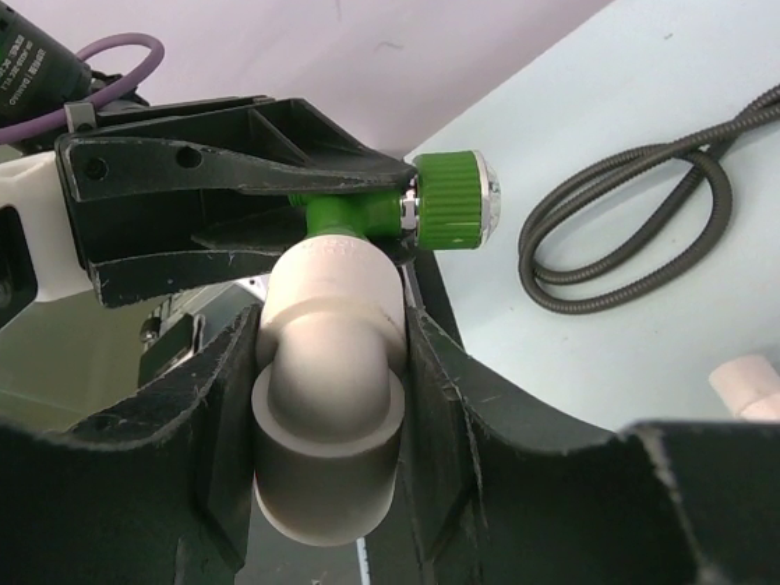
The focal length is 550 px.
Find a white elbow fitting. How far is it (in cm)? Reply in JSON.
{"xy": [328, 395], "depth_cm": 11.2}
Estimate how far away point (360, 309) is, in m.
0.124
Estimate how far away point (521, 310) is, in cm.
53.6
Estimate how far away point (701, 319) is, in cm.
42.5
